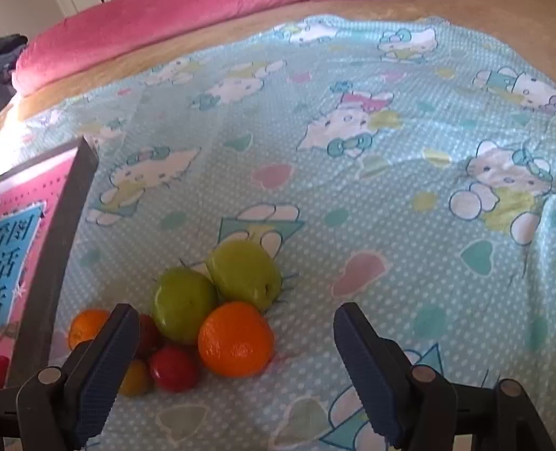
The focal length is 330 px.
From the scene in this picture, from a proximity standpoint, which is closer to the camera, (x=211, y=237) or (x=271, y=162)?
(x=211, y=237)

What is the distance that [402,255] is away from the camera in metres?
0.20

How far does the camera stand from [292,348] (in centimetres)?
17.9

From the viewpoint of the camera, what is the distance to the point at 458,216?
20.6cm

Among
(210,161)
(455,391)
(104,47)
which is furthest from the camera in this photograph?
(104,47)

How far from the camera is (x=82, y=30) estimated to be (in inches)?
25.77

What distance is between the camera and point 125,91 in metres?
0.47

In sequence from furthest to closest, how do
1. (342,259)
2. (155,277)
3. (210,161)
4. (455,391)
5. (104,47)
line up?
(104,47) → (210,161) → (155,277) → (342,259) → (455,391)

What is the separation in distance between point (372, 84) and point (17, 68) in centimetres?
97.4

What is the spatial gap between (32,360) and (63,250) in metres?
0.11

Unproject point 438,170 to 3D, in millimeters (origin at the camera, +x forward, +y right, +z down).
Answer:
(242, 131, -44)

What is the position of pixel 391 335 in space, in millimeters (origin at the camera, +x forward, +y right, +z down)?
(166, 63, 60)

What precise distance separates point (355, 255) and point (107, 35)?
0.79 metres

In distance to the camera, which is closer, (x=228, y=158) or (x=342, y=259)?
(x=342, y=259)

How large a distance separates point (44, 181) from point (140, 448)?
0.34 meters

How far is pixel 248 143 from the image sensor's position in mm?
310

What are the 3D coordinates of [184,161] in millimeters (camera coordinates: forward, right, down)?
(312, -92, -64)

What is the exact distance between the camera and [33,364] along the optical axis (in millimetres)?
178

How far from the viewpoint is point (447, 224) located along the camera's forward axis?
0.20 metres

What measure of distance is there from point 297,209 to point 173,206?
0.11 meters

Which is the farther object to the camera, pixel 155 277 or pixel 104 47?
pixel 104 47

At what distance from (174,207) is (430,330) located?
21.9 cm

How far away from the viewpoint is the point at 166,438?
0.15m
